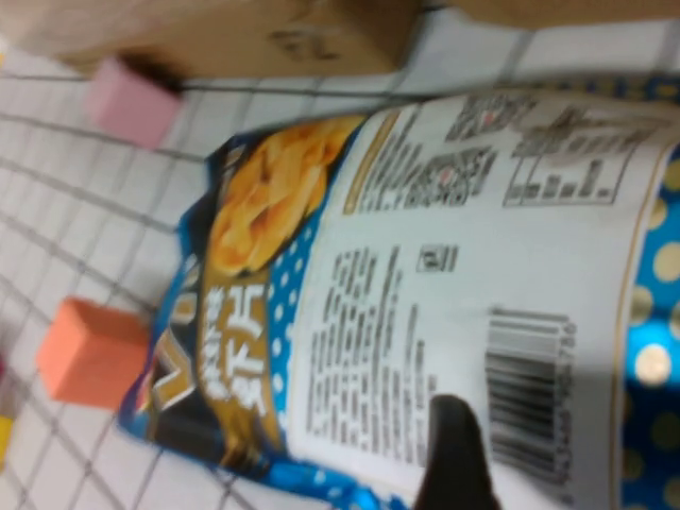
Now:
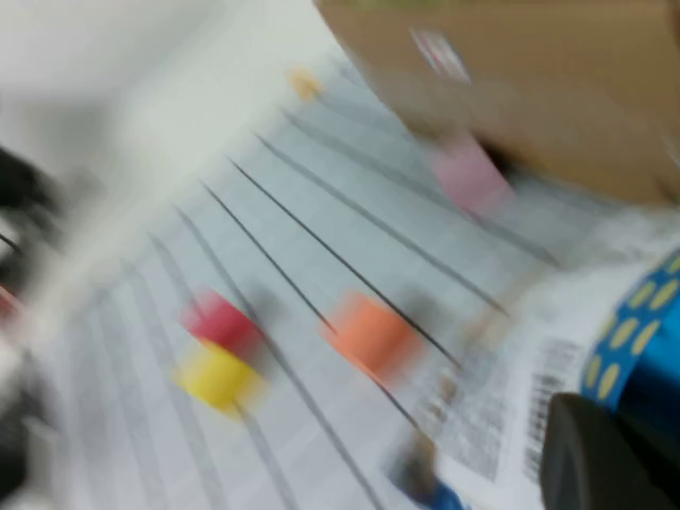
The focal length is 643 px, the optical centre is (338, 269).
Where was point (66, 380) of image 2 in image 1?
out of view
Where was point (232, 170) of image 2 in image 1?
out of view
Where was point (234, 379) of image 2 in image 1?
out of view
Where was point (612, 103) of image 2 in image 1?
out of view
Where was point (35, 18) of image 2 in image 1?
out of view
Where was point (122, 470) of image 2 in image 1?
out of view
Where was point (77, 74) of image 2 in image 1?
out of view
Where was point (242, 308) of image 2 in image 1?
out of view
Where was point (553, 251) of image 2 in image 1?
hidden
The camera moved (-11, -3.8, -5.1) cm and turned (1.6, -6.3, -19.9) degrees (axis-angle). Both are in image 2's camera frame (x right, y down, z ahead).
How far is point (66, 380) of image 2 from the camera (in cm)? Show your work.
Match in image 1: out of view, so can't triangulate
Depth by eye ≈ 59.1 cm
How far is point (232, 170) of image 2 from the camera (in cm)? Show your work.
Match in image 1: out of view, so can't triangulate
Depth by eye ≈ 65.4 cm
